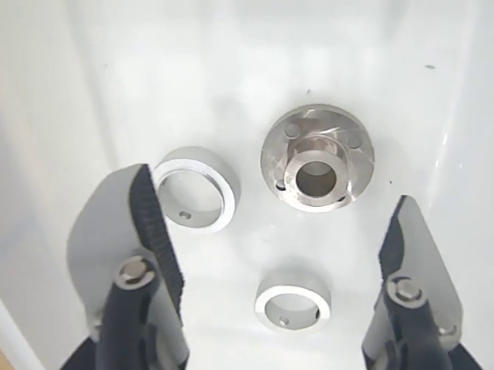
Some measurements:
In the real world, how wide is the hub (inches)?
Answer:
about 2.0 inches
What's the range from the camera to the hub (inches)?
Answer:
about 6.3 inches
